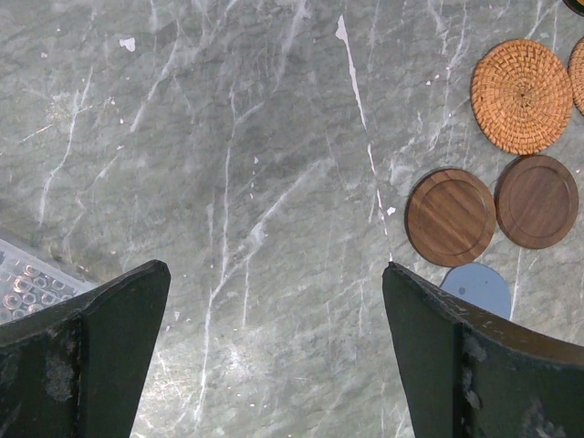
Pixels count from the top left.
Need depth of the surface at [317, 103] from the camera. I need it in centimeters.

34.1cm

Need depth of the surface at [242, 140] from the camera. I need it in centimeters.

33.0cm

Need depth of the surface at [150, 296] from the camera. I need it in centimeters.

12.8cm

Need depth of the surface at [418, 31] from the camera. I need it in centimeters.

35.6cm

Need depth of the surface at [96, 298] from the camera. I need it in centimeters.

9.9cm

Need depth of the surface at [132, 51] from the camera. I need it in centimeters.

31.3cm

